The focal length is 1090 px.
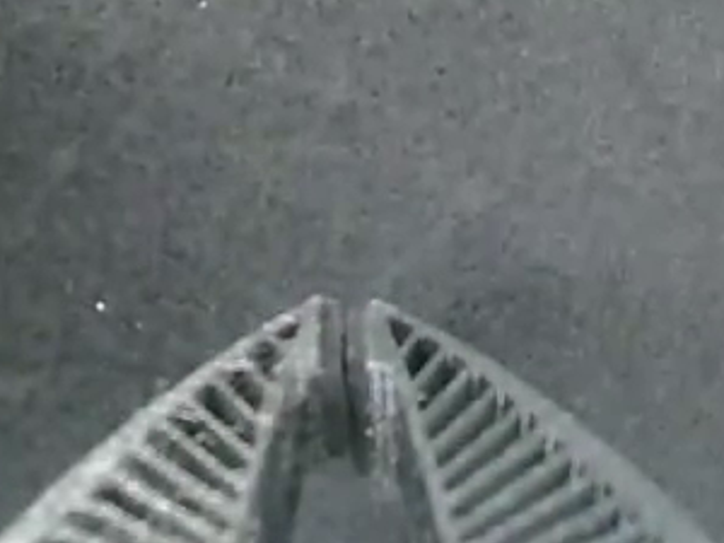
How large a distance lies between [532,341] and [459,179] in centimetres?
2.5

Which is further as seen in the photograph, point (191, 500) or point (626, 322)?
point (626, 322)

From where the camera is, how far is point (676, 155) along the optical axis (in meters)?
0.16

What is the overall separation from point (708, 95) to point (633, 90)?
0.01m

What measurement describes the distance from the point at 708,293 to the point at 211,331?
71 millimetres

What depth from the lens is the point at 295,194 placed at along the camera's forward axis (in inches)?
6.12

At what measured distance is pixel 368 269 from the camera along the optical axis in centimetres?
15.4

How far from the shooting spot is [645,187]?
0.524ft

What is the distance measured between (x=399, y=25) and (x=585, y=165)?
0.113 feet

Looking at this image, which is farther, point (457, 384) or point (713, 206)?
point (713, 206)

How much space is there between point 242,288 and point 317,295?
0.034ft

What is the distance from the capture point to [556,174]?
0.522 feet

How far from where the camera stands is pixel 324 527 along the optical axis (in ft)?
0.47

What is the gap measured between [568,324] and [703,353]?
0.066 ft

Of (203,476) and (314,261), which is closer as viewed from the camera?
(203,476)

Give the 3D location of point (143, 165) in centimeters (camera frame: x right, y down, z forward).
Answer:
(-3.0, -1.5, 15.4)

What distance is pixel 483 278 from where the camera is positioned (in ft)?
0.51

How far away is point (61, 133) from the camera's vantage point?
15.4 cm

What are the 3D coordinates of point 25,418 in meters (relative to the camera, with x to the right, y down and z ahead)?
(-0.044, 0.019, 0.148)

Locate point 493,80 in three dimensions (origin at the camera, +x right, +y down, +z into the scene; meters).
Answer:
(0.020, -0.028, 0.161)

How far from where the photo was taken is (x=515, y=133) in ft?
0.52
